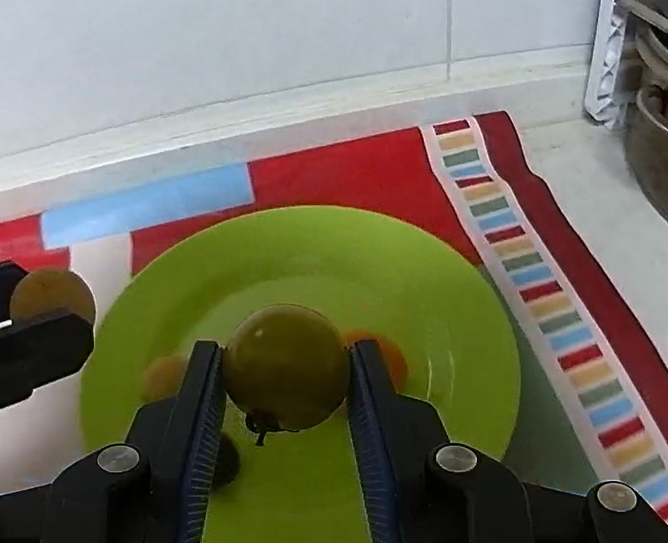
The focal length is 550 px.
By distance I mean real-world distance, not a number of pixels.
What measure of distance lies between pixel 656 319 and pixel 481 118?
0.194 metres

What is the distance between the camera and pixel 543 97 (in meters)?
0.396

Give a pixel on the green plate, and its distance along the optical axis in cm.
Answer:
(437, 274), 29.8 cm

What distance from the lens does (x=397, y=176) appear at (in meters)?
0.369

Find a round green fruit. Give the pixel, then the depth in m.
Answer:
(288, 378), 0.109 m

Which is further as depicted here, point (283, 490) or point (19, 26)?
point (19, 26)

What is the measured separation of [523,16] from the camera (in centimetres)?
35.9

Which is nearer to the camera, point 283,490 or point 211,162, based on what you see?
point 283,490

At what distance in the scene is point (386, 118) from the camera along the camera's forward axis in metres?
0.377

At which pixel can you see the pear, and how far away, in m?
(52, 294), 0.142 m

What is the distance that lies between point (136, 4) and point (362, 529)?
0.314 meters

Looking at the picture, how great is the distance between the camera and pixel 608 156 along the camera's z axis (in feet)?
1.261

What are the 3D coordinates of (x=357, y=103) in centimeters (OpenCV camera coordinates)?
(1.8, -11.7, 37.1)

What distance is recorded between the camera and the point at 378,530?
0.263 ft

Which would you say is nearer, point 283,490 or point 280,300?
point 283,490

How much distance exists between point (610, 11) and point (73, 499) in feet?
1.349

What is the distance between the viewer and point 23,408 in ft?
0.885

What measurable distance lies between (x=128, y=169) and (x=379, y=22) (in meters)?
0.202

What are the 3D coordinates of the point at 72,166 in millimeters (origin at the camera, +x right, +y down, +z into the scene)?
(-185, -72, 350)

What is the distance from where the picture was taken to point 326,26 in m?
0.335
